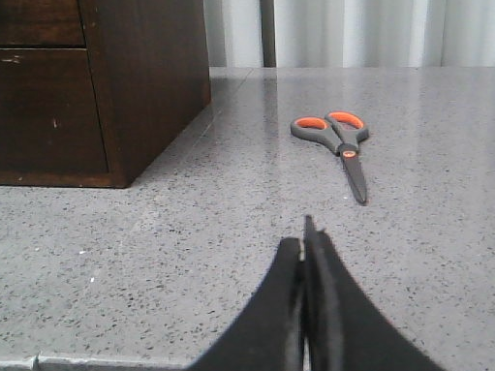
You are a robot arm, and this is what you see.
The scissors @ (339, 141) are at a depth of 45 cm.
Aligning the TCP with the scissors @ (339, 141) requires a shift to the right.
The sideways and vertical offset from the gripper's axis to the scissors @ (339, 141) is 3 cm right and 9 cm down.
